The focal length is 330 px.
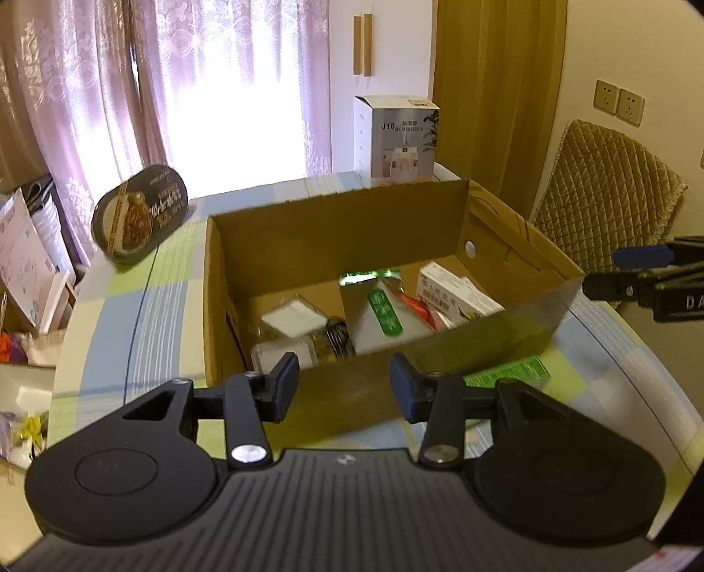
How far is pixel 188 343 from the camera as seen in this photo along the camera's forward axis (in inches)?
14.16

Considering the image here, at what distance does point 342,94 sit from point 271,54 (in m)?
0.371

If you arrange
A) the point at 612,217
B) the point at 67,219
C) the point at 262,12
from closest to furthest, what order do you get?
1. the point at 612,217
2. the point at 262,12
3. the point at 67,219

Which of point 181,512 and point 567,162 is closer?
point 181,512

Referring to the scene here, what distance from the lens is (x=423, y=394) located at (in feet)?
0.317

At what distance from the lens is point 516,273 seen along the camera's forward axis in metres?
0.359

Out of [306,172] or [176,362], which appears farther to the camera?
[306,172]

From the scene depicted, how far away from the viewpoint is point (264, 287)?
1.351 ft

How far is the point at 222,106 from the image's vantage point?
120.1 cm

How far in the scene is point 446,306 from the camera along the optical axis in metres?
0.351

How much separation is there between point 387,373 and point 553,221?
957 mm

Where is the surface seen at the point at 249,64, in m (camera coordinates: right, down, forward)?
(-0.412, -0.923, 1.137)

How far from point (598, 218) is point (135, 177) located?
3.635ft

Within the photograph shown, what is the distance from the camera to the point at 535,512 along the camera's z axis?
39 mm

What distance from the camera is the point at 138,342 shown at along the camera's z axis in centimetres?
35.4

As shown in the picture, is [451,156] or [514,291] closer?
[514,291]

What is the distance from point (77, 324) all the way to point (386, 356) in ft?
1.489

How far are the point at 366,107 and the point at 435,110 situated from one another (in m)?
0.128

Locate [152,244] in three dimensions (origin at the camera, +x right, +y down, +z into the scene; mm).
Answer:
(-333, -65, 496)

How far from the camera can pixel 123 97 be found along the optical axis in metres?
0.961

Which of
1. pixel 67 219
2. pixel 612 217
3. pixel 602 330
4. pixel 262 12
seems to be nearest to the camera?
pixel 602 330

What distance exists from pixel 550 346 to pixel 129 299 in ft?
1.910

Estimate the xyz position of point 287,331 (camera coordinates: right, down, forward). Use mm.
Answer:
(-60, 50, 328)
